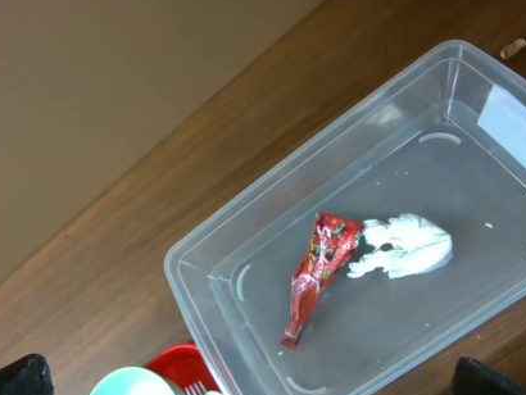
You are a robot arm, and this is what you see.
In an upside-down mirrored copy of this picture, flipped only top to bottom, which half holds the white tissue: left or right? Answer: right
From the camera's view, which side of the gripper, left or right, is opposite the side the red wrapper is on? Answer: left
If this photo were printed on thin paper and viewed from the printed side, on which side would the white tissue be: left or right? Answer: right
